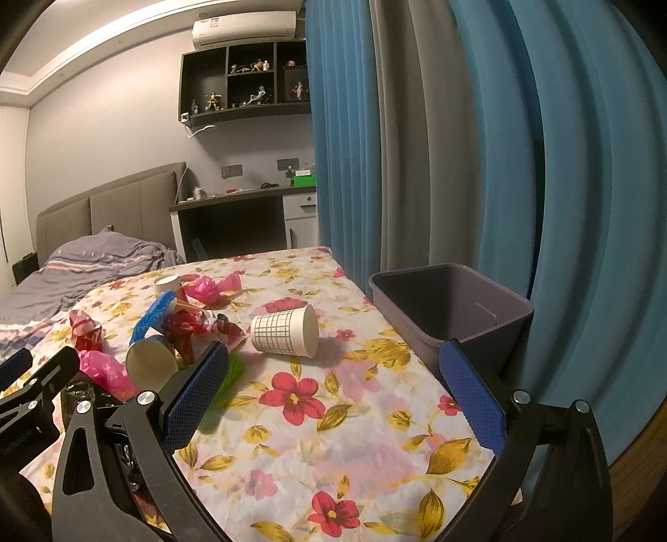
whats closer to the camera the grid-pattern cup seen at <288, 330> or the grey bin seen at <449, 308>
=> grid-pattern cup
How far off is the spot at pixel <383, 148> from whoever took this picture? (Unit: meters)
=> 0.609
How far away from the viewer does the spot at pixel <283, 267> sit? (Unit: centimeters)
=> 64.5
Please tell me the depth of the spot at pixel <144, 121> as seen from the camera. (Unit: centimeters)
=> 141.8
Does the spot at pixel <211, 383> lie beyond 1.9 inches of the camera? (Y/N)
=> Y.
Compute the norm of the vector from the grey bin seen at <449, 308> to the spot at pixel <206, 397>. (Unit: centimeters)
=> 54.2
